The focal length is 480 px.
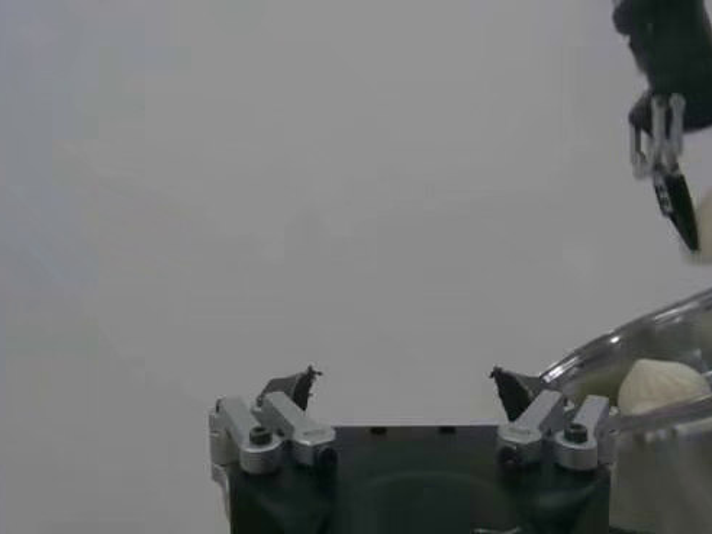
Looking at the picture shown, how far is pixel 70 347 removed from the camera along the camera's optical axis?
2.117 ft

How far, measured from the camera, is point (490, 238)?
2.291 ft

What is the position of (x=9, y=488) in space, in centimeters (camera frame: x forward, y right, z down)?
(61.9, -43.8, 28.0)

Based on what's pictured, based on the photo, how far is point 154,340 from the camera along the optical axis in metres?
0.65

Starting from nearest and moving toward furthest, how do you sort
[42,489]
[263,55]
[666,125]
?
[666,125] < [42,489] < [263,55]

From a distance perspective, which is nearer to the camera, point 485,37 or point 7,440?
point 7,440

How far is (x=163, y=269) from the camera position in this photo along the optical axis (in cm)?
66.6

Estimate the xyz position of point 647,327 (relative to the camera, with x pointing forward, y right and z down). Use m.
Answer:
(0.475, 0.301, 0.062)

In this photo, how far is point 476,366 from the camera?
2.186 ft

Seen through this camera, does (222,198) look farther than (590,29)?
No

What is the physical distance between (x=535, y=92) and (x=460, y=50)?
137 millimetres

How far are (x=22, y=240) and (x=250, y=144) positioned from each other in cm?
32.9

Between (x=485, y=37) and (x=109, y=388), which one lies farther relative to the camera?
(x=485, y=37)

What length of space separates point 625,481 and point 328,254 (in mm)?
484

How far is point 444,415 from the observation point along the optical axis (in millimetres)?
653

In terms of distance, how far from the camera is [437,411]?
2.148 feet

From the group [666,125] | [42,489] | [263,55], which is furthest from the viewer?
[263,55]

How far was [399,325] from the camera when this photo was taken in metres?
0.67

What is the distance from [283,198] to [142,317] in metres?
0.25

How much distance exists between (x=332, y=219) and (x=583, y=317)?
39.4 centimetres

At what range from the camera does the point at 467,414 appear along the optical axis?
2.147 feet

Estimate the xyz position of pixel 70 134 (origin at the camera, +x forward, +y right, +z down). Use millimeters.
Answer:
(679, -397, -184)

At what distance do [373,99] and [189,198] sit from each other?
1.006 feet
